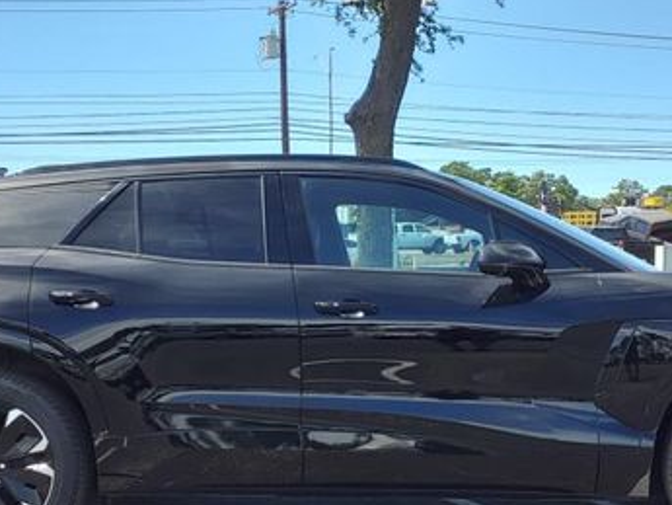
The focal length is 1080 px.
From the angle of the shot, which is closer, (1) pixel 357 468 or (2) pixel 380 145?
(1) pixel 357 468

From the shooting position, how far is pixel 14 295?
4781 mm

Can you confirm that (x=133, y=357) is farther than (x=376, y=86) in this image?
No

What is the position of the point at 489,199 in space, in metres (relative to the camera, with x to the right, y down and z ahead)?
(0.69, -0.23, 4.83)

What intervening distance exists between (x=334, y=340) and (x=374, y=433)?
0.43 meters

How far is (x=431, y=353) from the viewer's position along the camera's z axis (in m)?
4.54

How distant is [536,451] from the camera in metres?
4.47

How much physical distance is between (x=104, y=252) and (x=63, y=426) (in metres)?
0.79

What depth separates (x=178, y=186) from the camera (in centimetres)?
500

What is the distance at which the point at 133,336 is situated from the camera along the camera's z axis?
468 centimetres

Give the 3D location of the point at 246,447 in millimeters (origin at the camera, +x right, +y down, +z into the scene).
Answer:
(-386, 838, 4621)

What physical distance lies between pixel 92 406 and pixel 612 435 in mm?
2246

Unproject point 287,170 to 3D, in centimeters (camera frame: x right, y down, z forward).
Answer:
(-22, -37, 494)

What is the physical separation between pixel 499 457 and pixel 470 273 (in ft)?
2.61

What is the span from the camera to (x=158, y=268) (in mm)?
4793

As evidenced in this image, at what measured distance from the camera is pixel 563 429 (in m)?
4.48

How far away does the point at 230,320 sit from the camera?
464 cm

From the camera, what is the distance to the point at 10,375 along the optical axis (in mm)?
4811

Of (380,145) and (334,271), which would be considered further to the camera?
(380,145)

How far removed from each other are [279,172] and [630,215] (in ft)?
141

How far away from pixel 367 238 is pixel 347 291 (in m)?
0.30
